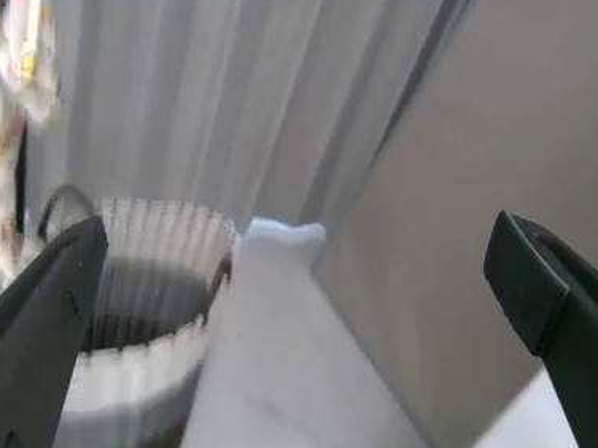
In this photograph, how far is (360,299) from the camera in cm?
166.0

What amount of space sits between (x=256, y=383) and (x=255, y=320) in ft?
0.749

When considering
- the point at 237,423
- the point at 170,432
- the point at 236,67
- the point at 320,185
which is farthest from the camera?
the point at 320,185

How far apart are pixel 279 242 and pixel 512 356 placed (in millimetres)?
903

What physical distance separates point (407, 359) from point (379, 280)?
10.08 inches

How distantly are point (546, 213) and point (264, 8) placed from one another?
35.60 inches

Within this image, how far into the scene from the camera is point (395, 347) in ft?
5.005

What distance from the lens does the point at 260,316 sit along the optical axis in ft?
5.075

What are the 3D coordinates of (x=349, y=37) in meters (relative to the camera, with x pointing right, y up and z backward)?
(0.147, 0.569, -1.596)

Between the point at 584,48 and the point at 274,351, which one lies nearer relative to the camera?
the point at 584,48

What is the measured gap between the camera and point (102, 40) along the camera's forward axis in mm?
1281

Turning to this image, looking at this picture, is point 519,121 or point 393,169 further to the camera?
point 393,169

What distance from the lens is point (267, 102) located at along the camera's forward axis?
5.315 ft

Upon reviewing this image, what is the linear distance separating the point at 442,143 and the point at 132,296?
925 mm

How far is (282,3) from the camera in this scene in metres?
1.456

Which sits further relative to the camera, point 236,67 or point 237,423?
point 236,67

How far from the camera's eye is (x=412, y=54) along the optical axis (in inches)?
66.10

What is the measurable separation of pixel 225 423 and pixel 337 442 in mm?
299

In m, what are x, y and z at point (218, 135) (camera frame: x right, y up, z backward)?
(-0.258, 0.278, -1.614)

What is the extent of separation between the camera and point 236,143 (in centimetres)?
166.0

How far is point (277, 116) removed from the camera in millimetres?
1665

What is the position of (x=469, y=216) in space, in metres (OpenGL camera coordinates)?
(0.439, 0.018, -1.371)

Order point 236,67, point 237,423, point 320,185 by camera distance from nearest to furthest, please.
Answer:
point 237,423 → point 236,67 → point 320,185
